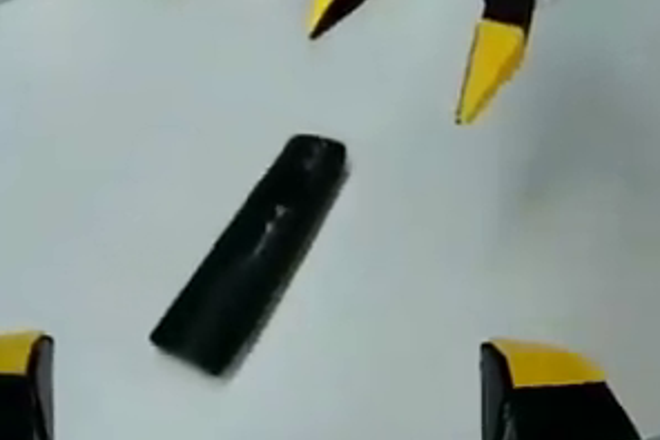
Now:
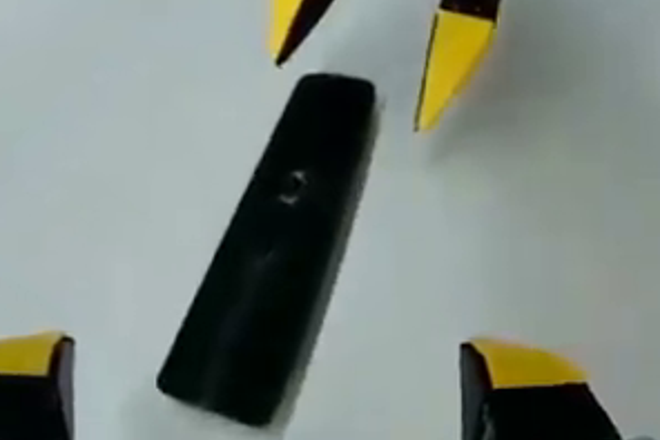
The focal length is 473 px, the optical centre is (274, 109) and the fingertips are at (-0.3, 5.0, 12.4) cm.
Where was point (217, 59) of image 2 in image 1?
[247, 108]
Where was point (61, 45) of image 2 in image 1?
[110, 90]
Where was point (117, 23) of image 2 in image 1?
[159, 76]
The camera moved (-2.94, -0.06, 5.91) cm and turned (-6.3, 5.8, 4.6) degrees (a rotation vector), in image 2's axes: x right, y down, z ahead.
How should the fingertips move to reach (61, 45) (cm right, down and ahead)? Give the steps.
Match in image 1: (110, 90)
Lens distortion: too large to triangulate
Estimated depth: about 29.3 cm
Right of the camera: about -14.3 cm
Down from the camera: about -4.3 cm
Offset = (right, down, depth) - fingertips = (-14.3, -4.3, 29.3) - (-0.3, 5.0, 12.4) = (-14.0, -9.3, 16.9) cm
Would the fingertips close on that exact spot? no
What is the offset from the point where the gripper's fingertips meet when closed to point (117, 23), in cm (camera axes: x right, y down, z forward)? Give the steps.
Match in image 1: (159, 76)
Lens distortion: too large to triangulate
Estimated depth: about 30.2 cm
Right of the camera: about -10.6 cm
Down from the camera: about -5.8 cm
Offset = (right, down, depth) - fingertips = (-10.6, -5.8, 30.2) - (-0.3, 5.0, 12.4) = (-10.3, -10.8, 17.8) cm
Would the fingertips close on that exact spot? no
